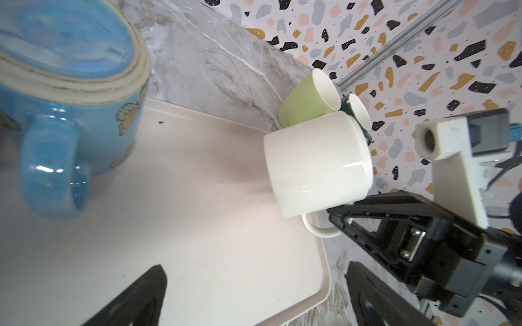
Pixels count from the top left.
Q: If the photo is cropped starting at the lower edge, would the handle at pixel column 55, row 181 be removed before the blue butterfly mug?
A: Yes
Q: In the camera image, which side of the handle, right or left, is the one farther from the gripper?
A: Left
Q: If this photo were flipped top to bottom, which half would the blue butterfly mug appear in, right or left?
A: Left
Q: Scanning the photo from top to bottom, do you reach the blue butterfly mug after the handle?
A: No
